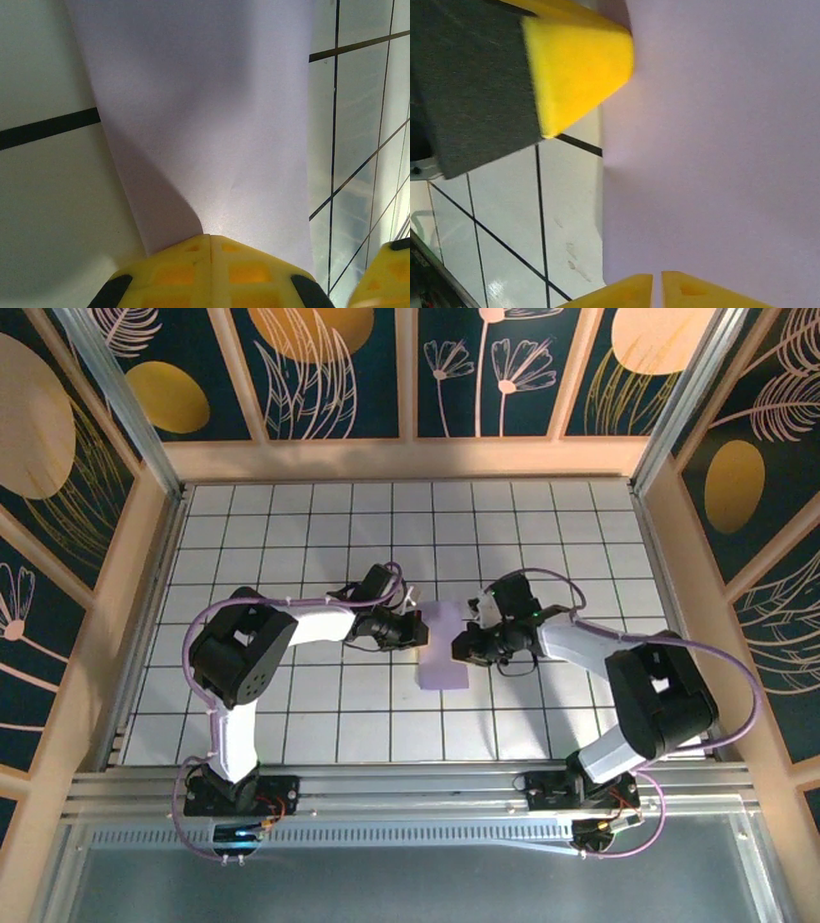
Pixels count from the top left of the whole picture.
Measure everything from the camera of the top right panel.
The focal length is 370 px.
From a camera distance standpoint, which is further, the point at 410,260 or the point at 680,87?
the point at 410,260

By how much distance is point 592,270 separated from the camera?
19.4 centimetres

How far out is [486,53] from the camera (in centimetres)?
9.8

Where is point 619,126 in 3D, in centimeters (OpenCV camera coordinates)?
(0.2, -1.1, 15.2)

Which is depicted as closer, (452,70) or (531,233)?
(452,70)

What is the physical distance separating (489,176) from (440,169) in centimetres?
14.9

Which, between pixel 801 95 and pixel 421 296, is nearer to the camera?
pixel 801 95

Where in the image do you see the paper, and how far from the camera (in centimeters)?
(753, 112), 10.7 centimeters

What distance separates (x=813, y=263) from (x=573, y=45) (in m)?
0.093

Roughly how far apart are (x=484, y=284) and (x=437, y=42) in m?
0.278

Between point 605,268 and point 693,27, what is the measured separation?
4.82 inches

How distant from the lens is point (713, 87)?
0.114 meters

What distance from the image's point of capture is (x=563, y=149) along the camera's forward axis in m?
0.186

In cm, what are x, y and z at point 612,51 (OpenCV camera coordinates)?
(-0.1, -3.2, 11.8)

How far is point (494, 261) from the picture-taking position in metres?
0.295

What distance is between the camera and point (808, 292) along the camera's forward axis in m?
0.107

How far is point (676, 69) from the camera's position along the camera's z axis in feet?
0.405

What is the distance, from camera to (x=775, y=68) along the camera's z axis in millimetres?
98
